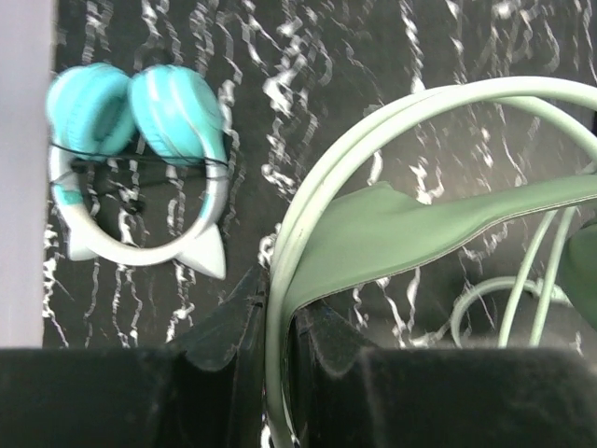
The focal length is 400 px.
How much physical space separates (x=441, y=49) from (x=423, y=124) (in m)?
0.068

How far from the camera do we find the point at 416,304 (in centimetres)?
35.0

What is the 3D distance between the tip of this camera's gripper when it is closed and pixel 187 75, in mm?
253

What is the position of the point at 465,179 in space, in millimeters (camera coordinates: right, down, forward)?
(142, -38, 348)

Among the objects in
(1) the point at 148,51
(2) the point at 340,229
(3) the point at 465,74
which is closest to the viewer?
(2) the point at 340,229

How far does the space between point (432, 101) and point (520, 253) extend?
27.3 cm

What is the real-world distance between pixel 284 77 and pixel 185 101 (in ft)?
0.346

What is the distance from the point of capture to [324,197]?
114mm

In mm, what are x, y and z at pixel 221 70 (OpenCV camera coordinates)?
(-76, -152, 397)

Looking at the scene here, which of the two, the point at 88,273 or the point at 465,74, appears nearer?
the point at 465,74

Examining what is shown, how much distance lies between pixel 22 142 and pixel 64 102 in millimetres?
130

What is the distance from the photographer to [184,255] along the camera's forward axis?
14.64 inches

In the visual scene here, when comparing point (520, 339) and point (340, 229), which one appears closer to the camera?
point (340, 229)

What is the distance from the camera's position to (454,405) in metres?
0.031

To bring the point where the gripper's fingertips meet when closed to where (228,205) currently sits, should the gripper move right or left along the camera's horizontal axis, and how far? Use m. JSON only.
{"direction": "left", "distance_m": 0.061}

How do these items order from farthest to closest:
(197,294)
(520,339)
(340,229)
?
1. (197,294)
2. (520,339)
3. (340,229)

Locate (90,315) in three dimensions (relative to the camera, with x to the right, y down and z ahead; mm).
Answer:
(-217, 95, 410)

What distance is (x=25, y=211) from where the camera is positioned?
0.423 metres

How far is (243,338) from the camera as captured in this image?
0.270 feet

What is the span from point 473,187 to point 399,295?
111 millimetres

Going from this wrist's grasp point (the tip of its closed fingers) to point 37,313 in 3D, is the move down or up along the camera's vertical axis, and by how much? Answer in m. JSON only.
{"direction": "down", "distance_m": 0.077}

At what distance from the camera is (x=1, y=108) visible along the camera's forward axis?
407 millimetres

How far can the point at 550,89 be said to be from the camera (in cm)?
11.8

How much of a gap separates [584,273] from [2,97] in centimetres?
51.5

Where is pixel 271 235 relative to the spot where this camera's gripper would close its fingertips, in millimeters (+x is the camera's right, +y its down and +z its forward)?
(-18, -8, 228)

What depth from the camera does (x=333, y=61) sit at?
1.234 ft

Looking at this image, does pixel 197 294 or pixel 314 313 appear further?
pixel 197 294
